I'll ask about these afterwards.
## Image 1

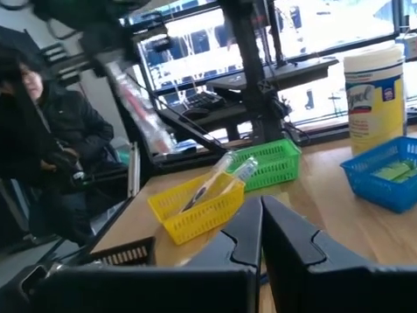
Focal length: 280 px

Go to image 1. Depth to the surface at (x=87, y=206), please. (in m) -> 1.59
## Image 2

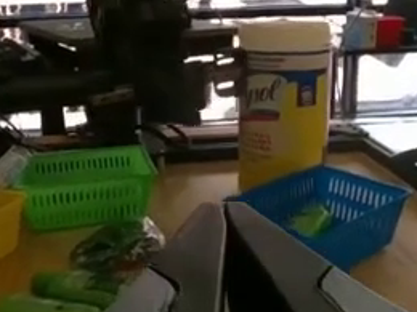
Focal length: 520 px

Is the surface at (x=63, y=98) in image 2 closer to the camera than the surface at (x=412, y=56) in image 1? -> Yep
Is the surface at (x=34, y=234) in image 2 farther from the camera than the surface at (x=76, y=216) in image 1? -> Nope
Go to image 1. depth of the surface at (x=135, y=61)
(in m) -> 0.43
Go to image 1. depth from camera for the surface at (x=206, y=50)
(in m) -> 3.36
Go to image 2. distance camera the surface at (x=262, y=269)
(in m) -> 0.08
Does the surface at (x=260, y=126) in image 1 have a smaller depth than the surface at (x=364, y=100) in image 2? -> Yep
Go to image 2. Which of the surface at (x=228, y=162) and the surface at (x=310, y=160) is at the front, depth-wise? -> surface at (x=310, y=160)
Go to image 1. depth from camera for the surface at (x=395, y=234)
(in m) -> 0.34
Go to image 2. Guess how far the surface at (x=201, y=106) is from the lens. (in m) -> 0.51
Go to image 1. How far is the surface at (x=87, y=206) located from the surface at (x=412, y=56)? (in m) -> 2.37
